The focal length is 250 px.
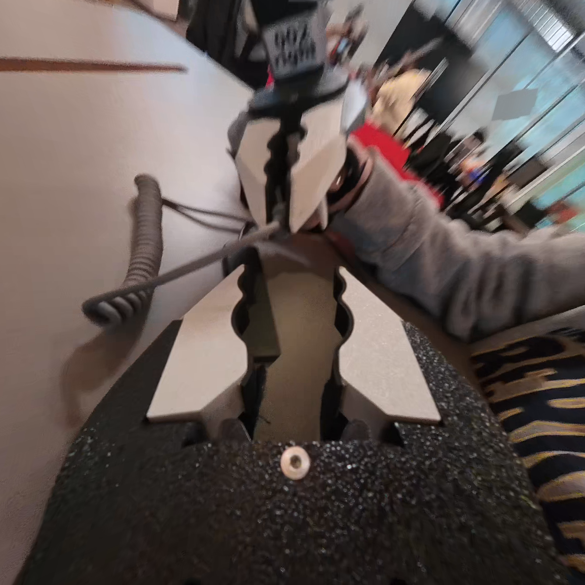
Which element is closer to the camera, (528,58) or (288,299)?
(288,299)

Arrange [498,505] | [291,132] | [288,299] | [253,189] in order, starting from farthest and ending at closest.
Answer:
[288,299], [291,132], [253,189], [498,505]

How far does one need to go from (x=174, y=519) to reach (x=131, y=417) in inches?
1.11

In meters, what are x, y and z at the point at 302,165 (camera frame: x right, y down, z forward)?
(0.005, -0.061, 0.118)

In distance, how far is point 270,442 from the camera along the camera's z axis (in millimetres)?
146

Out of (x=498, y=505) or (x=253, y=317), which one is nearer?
(x=498, y=505)

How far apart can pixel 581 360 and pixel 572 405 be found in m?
0.05

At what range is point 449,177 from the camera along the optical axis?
10.445ft

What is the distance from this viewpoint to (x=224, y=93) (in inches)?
18.54

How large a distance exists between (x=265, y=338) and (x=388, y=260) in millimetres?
200

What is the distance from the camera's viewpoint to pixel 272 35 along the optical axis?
168 millimetres

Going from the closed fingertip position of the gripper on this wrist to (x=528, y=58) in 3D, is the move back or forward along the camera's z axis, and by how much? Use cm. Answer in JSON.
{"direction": "forward", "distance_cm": 392.1}

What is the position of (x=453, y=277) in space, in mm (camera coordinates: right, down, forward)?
(203, -19, 310)

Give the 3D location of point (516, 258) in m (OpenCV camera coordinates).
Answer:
(0.265, -0.041, 0.291)

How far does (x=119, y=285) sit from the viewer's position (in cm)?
15.6

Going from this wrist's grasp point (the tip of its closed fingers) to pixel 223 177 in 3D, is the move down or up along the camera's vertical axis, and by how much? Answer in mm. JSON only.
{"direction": "up", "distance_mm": 122}

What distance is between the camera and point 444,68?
3890 millimetres

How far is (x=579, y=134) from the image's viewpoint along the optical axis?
15.500ft

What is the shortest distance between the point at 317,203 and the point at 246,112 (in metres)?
0.12

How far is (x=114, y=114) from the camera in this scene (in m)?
0.26

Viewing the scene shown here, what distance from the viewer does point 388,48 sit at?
4.20m

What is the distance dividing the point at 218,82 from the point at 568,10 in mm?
6380

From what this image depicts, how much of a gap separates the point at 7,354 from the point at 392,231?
0.31m

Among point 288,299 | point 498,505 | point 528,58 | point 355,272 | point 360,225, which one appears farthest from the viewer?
point 528,58

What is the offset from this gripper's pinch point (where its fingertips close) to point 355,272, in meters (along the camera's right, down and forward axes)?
(0.082, -0.011, 0.169)

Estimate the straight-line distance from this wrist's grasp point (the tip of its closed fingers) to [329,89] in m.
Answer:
0.12
